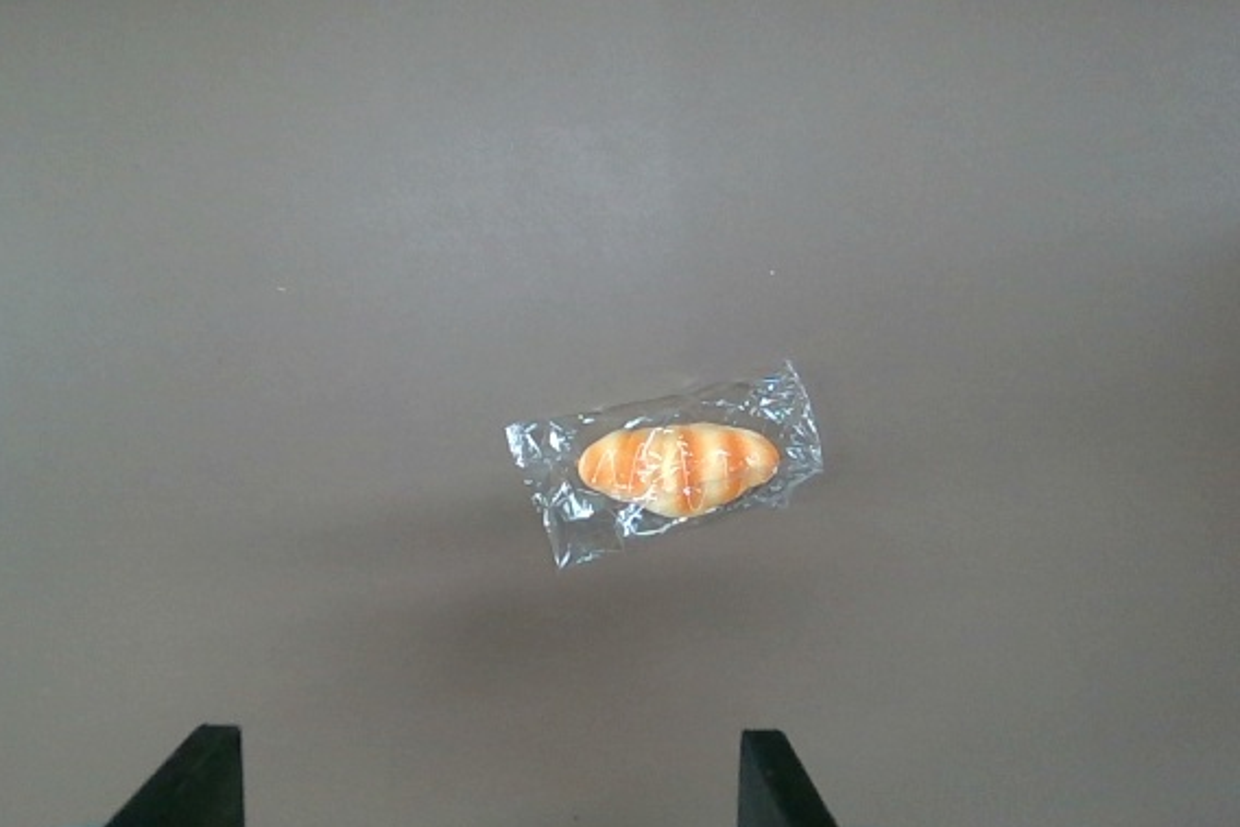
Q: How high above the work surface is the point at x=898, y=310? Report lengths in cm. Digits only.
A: 0.0
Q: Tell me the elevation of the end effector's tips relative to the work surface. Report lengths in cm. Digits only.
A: 41.4
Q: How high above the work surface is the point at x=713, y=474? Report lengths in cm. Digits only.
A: 1.8
